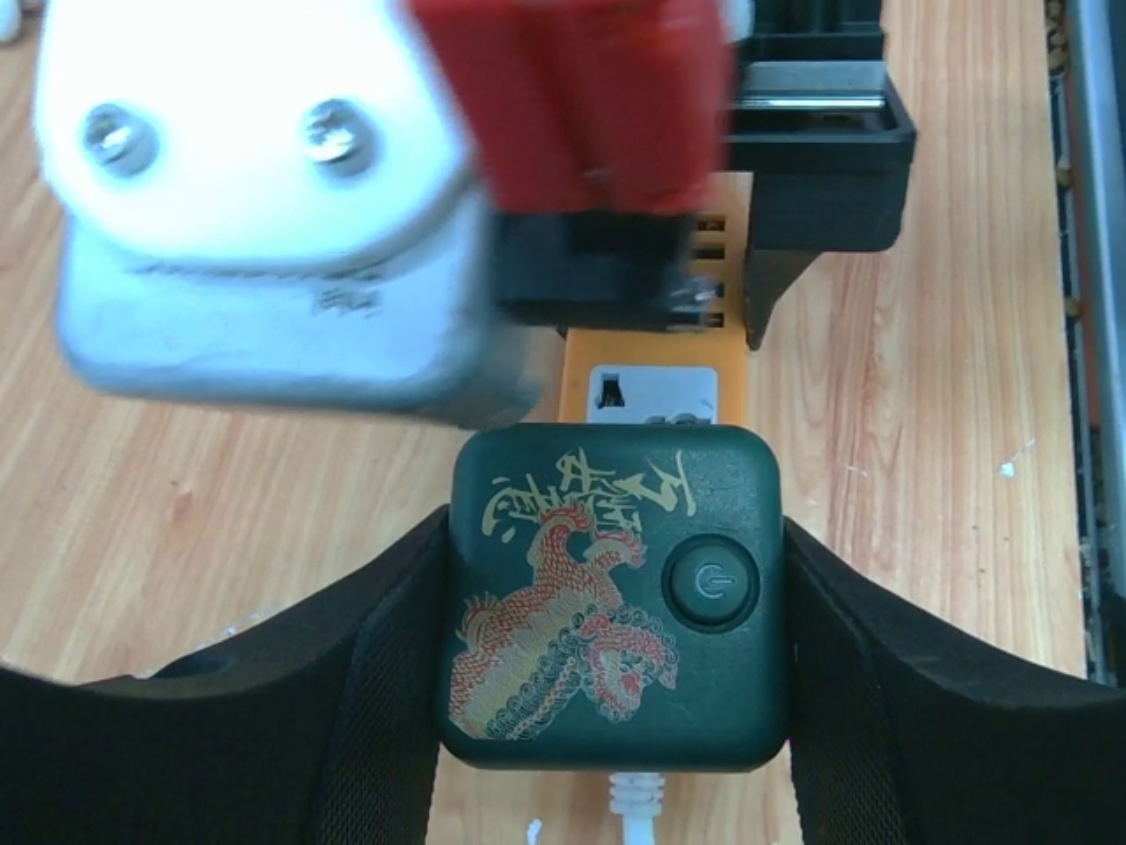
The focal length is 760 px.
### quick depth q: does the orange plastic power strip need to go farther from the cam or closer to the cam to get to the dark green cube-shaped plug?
Closer.

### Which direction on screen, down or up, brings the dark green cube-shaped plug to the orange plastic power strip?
Up.

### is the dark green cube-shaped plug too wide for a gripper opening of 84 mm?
No.

